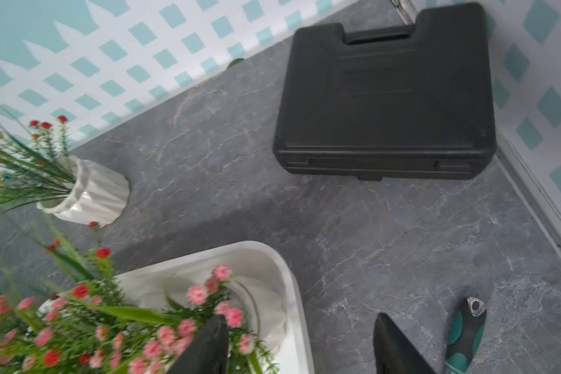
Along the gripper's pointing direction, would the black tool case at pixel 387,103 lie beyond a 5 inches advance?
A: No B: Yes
B
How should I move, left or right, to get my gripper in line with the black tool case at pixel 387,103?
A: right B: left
A
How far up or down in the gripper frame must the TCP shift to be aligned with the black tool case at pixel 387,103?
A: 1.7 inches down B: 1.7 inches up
B
